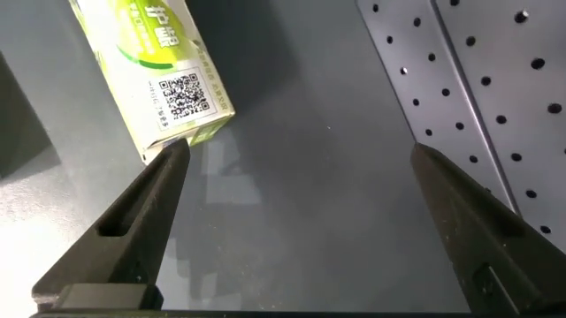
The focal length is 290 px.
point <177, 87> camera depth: 10.6 cm
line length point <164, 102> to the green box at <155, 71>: 1.2 cm
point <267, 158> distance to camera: 19.7 cm
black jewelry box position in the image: not found
